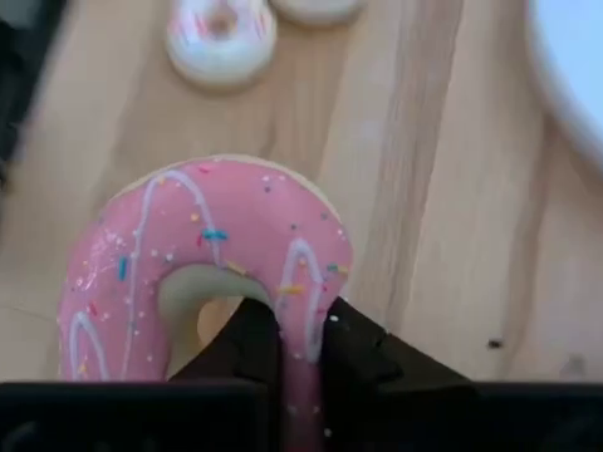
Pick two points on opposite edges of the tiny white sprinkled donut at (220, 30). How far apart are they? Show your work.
Actual size: about 4.5 cm
Edges: (167, 44), (274, 44)
Size in the image = 274 - 167 = 107 px
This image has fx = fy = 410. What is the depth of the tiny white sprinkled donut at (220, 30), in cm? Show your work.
Distance from the camera = focal length * actual size / size in the image = 410 * 4.5 / 107 = 17.2 cm
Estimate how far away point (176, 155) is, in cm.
17.4
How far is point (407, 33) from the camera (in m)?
0.176
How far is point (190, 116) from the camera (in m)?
0.177
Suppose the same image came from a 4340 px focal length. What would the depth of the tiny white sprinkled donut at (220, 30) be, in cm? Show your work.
Distance from the camera = focal length * actual size / size in the image = 4340 * 4.5 / 107 = 182.5 cm
